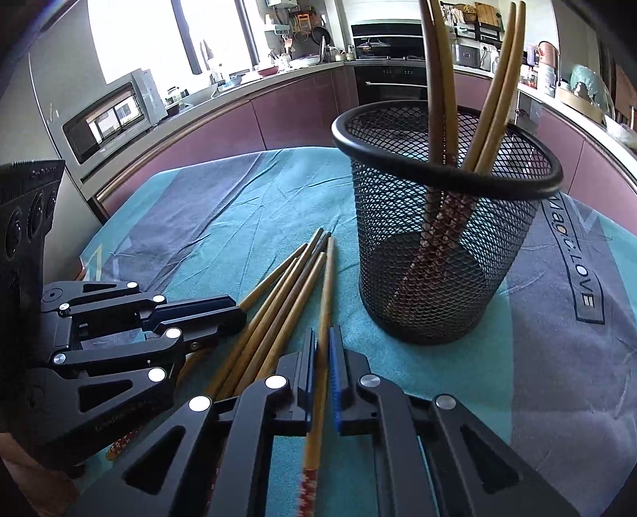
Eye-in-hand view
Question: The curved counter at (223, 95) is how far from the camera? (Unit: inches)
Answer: Around 25.4 inches.

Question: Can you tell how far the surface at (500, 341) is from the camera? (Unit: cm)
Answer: Around 10.4 centimeters.

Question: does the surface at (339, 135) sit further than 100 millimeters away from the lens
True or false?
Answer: False.

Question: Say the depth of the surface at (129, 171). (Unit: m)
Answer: Around 0.447 meters.

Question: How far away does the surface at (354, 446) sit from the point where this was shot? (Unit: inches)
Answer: Around 3.5 inches.

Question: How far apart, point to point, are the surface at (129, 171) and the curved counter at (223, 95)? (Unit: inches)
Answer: Around 17.7 inches.

